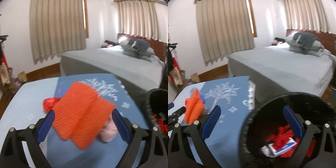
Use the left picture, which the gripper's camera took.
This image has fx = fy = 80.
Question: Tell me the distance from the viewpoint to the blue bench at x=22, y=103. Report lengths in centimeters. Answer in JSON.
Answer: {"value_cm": 27.0}

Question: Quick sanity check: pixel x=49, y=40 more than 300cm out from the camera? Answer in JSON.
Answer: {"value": false}

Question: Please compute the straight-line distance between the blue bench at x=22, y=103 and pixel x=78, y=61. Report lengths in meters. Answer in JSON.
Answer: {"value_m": 0.917}

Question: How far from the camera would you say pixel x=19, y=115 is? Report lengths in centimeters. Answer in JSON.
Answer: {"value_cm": 21.2}

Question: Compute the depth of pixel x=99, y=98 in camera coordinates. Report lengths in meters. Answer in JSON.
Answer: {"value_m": 0.182}

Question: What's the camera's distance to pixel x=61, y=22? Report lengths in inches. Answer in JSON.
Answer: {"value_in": 59.5}

